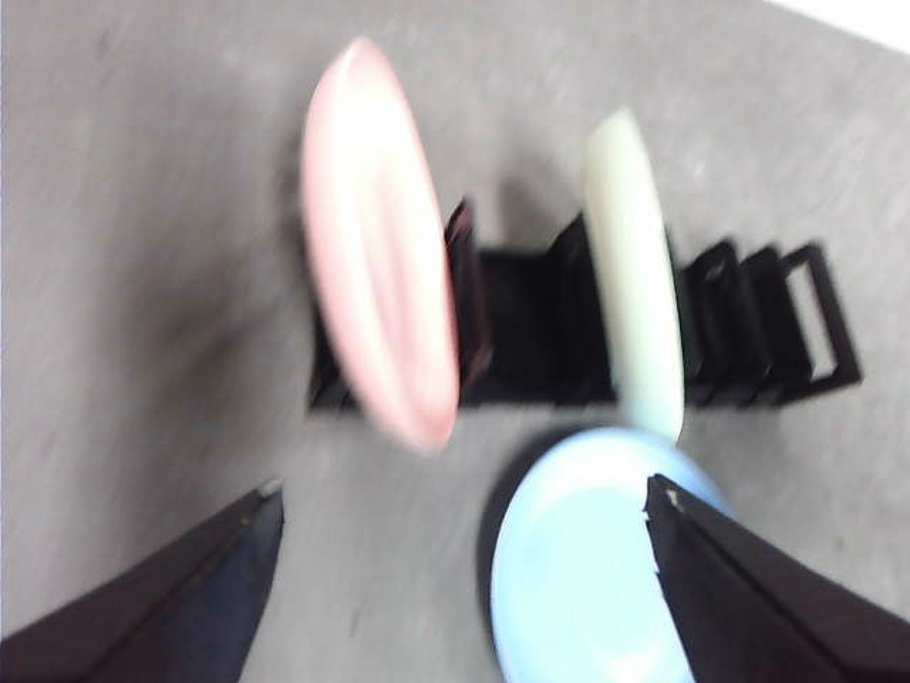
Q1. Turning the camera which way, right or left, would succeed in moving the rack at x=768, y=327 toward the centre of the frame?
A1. Right.

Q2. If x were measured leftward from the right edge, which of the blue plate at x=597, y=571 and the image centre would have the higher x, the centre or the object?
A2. The centre.

